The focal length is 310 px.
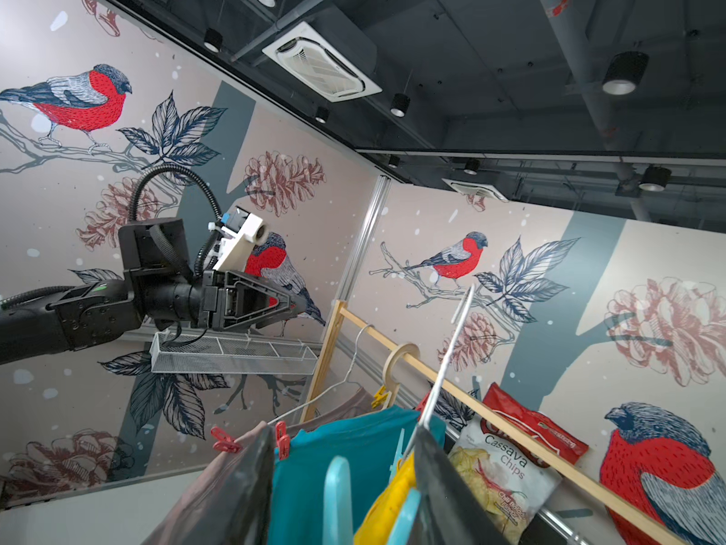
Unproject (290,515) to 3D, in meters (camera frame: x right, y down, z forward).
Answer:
(-0.108, 0.332, 0.445)

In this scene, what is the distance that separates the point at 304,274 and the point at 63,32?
2.270 feet

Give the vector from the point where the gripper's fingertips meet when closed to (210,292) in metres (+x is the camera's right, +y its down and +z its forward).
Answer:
(-0.172, -0.028, 0.246)

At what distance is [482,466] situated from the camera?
0.589m

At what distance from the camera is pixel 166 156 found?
24.84 inches

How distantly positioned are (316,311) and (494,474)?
64.1 centimetres

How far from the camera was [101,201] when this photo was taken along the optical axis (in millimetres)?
580

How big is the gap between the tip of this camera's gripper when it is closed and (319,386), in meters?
0.579

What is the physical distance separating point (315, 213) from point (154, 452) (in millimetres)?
766

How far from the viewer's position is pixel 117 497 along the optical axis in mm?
680

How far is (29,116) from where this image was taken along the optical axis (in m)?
0.480

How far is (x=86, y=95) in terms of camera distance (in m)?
0.519

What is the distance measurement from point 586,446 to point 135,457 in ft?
3.400

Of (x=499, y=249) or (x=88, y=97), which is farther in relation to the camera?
(x=499, y=249)

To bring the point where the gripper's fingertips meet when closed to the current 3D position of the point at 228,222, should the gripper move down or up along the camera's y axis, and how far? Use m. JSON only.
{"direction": "up", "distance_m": 0.111}

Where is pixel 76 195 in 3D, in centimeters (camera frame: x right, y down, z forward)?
(-55.7, -13.8, 55.2)

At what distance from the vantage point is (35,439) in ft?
2.052

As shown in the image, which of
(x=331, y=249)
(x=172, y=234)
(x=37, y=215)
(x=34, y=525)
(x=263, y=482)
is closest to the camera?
(x=263, y=482)

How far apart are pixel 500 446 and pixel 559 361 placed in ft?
0.644

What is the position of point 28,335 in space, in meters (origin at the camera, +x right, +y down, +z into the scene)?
(-0.363, 0.063, 0.306)

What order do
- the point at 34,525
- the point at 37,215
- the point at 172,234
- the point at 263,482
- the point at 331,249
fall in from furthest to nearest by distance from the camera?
1. the point at 331,249
2. the point at 34,525
3. the point at 37,215
4. the point at 172,234
5. the point at 263,482

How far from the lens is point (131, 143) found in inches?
22.99

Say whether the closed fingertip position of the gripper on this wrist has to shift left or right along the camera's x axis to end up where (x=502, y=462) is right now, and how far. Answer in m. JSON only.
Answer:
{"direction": "right", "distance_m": 0.258}

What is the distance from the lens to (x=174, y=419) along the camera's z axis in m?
0.817

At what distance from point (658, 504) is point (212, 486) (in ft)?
2.293

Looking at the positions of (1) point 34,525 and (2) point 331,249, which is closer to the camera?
(1) point 34,525

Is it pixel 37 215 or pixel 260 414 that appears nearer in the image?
pixel 37 215
